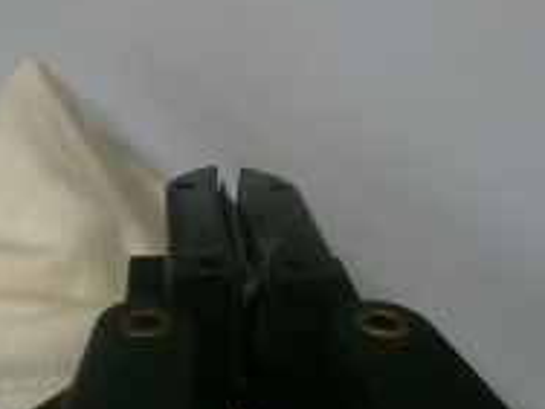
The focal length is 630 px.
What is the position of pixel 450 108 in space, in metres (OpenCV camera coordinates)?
(0.051, -0.028, 0.195)

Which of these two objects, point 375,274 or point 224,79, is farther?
point 224,79

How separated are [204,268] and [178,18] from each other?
14.6cm

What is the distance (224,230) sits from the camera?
0.09 meters

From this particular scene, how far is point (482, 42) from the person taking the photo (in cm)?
20.9

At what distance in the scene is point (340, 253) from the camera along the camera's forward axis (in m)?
0.17

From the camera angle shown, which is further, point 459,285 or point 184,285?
point 459,285

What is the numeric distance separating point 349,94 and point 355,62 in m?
0.01

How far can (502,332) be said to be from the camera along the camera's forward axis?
16.1 centimetres

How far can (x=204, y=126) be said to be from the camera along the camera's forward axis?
0.606 feet

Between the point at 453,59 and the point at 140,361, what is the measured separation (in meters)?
0.17

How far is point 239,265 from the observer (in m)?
0.08

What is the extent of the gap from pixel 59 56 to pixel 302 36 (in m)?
0.08

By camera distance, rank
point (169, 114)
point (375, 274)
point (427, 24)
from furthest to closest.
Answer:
point (427, 24) → point (169, 114) → point (375, 274)

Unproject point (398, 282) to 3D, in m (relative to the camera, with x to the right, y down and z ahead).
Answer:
(0.030, 0.019, 0.165)

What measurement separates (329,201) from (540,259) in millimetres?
54

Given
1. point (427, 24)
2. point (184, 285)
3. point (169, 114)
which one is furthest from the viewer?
point (427, 24)

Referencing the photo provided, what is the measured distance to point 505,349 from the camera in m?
0.16

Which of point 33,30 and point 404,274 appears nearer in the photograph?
point 404,274

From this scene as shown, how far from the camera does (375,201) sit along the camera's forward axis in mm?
177

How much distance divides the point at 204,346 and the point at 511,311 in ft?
0.35

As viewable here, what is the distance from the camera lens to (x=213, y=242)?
8.6cm

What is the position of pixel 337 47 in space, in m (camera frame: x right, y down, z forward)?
(0.020, -0.049, 0.203)
